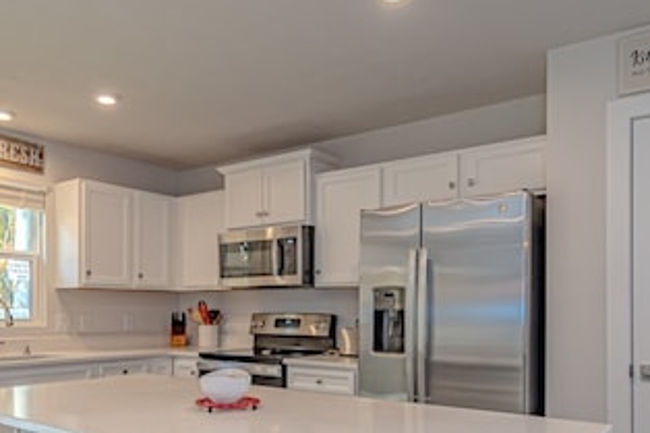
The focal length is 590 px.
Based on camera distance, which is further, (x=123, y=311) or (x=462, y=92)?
(x=123, y=311)

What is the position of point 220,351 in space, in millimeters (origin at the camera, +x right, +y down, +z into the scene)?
(-846, 1090, 4605)

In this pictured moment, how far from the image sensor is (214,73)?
3290 mm

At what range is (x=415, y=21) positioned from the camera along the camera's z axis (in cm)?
279

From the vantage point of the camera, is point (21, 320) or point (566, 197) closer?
point (566, 197)

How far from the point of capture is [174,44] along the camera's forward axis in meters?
2.93

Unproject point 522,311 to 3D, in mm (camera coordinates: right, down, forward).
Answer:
(946, 474, 2901)

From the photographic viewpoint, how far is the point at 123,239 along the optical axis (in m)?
4.59

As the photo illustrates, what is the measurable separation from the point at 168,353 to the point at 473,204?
263 centimetres

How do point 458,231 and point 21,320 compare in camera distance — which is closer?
point 458,231

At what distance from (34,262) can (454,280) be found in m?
3.11

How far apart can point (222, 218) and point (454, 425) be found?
340 centimetres

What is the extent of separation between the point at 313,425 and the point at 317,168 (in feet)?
9.36

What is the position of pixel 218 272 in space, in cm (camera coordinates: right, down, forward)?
(-87, 46, 470)

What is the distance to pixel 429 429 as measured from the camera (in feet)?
5.25

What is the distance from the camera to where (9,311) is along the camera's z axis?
397 cm

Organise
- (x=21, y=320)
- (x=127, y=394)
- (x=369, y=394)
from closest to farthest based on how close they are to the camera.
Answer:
(x=127, y=394), (x=369, y=394), (x=21, y=320)

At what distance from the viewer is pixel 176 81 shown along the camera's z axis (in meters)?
3.38

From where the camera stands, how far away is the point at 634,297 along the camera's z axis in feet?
9.21

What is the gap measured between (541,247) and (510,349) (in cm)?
58

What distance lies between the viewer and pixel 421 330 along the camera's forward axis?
3.14m

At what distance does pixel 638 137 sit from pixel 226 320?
344cm

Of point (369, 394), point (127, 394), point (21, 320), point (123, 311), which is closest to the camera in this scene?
point (127, 394)
